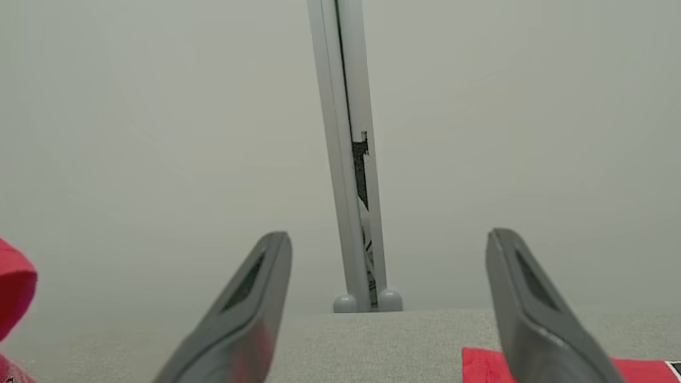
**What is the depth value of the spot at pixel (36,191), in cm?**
roughly 78.7 cm

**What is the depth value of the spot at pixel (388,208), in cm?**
roughly 73.9 cm

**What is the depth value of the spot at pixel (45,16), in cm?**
roughly 71.0 cm

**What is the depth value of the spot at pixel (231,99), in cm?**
roughly 71.2 cm

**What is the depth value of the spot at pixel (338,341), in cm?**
roughly 43.4 cm

